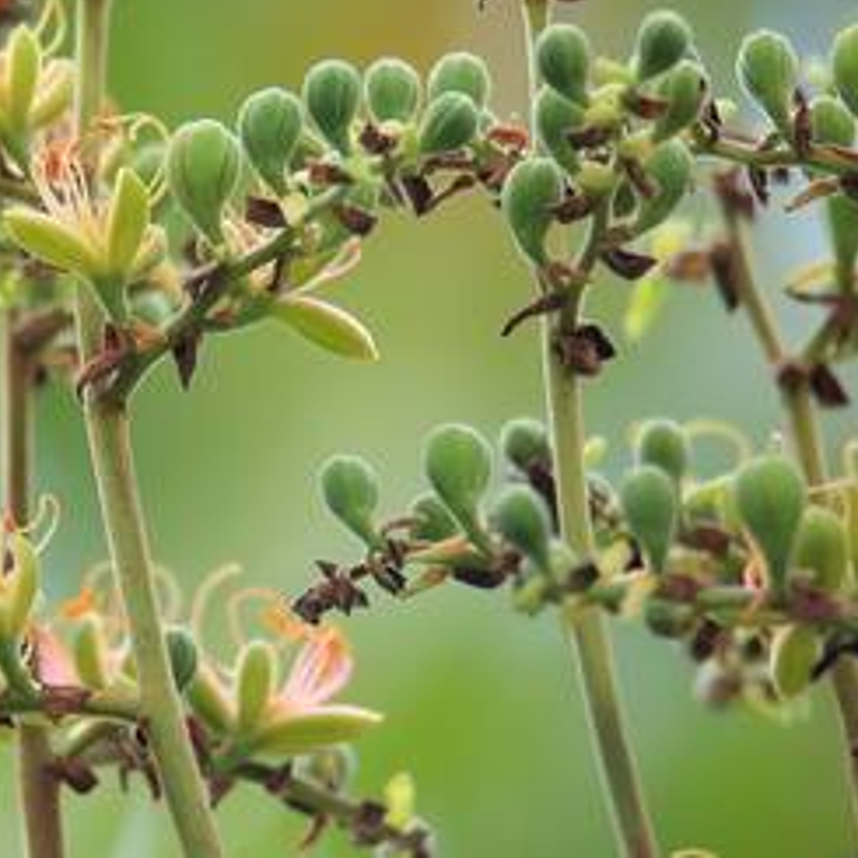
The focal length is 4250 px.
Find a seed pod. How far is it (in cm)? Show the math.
Position in the image: (772, 513)
Endpoints: (765, 457), (779, 590)
Apparent size = sqrt((779 - 765)^2 + (590 - 457)^2) = 134 px
Real size: about 1.2 cm
Distance from the camera = focal length * real size / apparent size = 4250 * 1.2 / 134 = 38.1 cm
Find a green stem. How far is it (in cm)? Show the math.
Position in the image: (22, 506)
Endpoints: (8, 309), (43, 856)
Apparent size = sqrt((43 - 8)^2 + (856 - 309)^2) = 548 px
Real size: about 5.7 cm
Distance from the camera = focal length * real size / apparent size = 4250 * 5.7 / 548 = 44.2 cm
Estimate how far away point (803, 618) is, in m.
0.383
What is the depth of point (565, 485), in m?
0.399
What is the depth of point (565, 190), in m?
0.398
